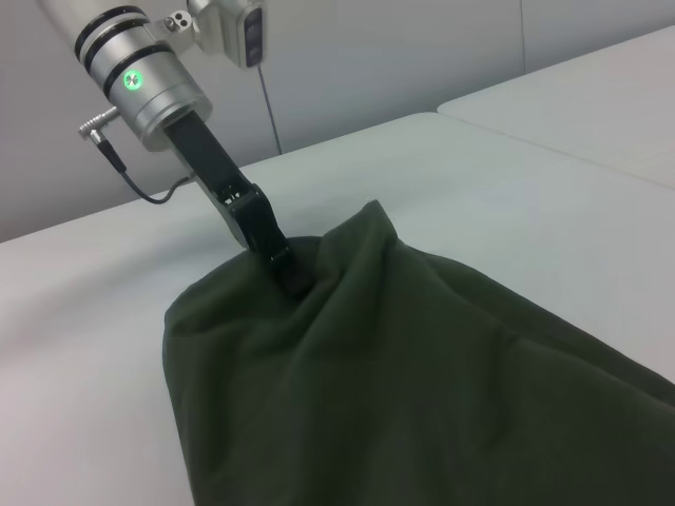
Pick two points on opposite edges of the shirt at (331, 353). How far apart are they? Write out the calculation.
Actual size ≈ 30.1 cm
Opposite edges: (162, 353), (620, 353)
Size in the image = 620 − 162 = 458 px
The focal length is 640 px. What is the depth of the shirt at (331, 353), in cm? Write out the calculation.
Depth = focal length × actual size / size in the image = 640 × 30.1 / 458 = 42.1 cm
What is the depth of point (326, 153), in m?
0.82
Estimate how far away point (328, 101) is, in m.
0.91
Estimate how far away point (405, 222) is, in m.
0.59
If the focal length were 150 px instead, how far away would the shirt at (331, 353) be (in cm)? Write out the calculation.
Depth = focal length × actual size / size in the image = 150 × 30.1 / 458 = 9.9 cm
